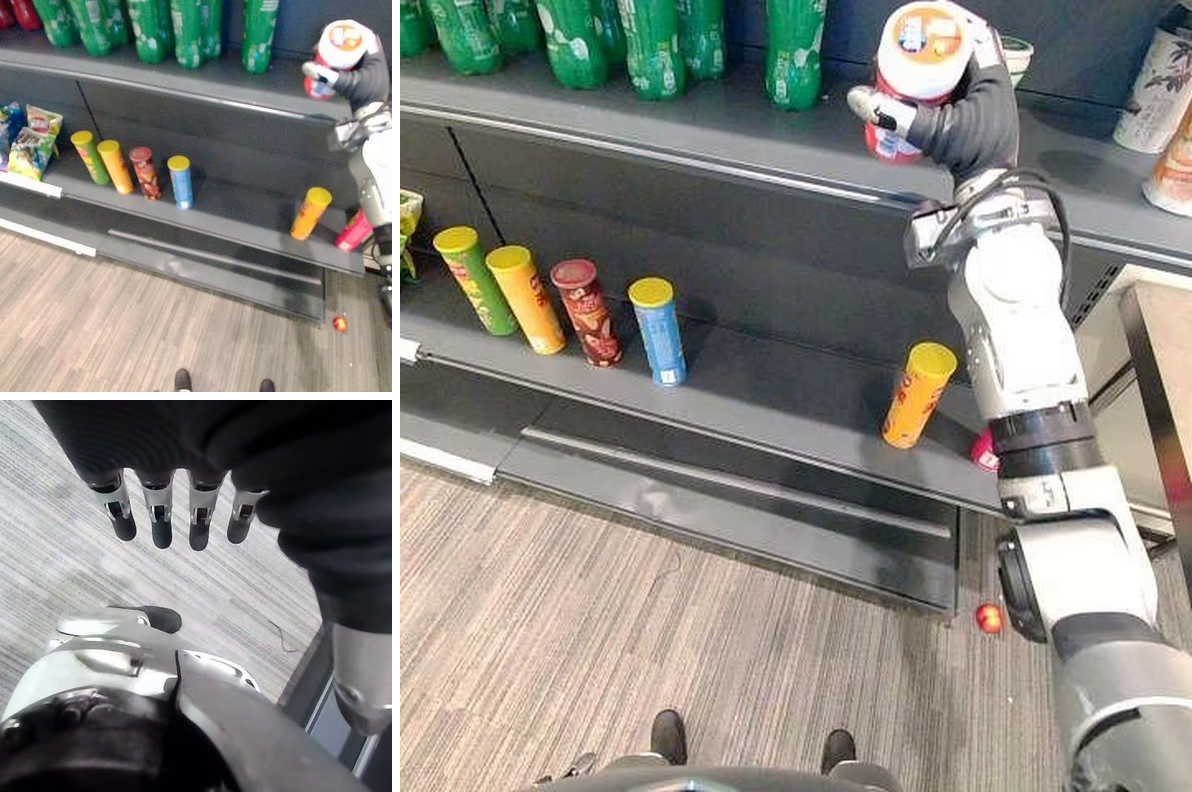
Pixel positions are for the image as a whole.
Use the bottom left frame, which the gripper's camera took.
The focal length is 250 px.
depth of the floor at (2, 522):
513 mm
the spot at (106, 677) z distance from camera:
99 mm
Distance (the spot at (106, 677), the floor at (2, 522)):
581 mm
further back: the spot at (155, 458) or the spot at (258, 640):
the spot at (258, 640)
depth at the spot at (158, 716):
81 mm
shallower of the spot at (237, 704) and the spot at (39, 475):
the spot at (237, 704)
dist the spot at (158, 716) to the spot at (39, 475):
631 mm
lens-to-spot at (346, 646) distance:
77 mm
